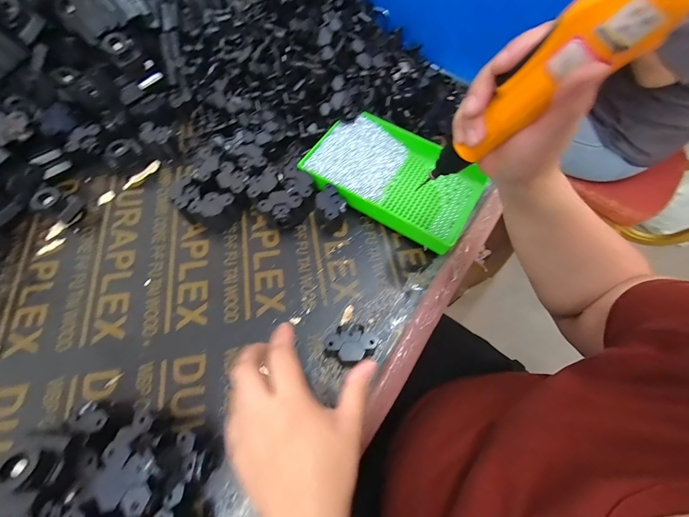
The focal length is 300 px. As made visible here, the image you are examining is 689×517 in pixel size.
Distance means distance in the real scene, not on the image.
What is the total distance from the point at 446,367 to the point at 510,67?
477 millimetres

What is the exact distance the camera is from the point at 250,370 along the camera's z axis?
0.788ft

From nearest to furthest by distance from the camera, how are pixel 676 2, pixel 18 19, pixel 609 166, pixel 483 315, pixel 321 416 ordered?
pixel 676 2 → pixel 321 416 → pixel 18 19 → pixel 609 166 → pixel 483 315

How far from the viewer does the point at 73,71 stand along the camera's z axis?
0.462 metres

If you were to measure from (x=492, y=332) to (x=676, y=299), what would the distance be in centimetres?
91.4

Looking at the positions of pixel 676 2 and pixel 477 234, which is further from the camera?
pixel 477 234

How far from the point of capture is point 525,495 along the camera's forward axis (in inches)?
7.76

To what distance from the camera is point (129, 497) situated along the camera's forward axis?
23.0cm

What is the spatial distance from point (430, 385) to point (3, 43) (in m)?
0.816

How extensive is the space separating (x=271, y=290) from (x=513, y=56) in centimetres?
33.5

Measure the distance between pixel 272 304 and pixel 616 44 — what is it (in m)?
0.372

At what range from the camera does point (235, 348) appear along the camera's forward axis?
1.172 feet

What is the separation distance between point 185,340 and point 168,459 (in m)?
0.123

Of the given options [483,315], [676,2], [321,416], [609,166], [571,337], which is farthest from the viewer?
[483,315]

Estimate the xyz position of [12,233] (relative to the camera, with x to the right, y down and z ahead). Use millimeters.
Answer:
(-465, -35, 415)

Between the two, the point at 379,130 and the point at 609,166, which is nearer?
the point at 379,130

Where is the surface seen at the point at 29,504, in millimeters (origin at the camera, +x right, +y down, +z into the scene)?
(-259, 201, 243)

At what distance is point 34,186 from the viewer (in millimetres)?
424

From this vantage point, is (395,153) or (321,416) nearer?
(321,416)

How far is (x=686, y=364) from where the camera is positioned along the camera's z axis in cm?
19.6

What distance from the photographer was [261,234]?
0.422m

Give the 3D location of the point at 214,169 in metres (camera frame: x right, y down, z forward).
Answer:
(-0.183, -0.124, 0.414)

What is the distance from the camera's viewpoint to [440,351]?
554 mm
